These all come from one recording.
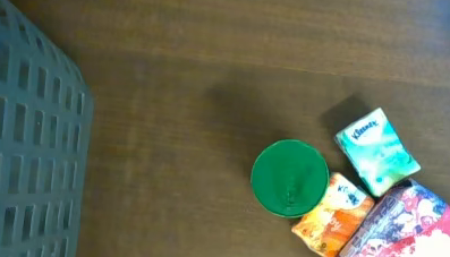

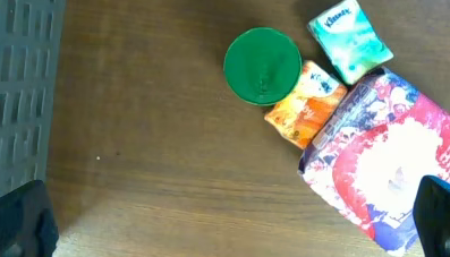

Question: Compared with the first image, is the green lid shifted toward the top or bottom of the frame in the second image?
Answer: top

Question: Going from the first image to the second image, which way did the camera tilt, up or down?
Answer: down

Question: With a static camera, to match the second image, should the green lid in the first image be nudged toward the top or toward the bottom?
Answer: toward the top

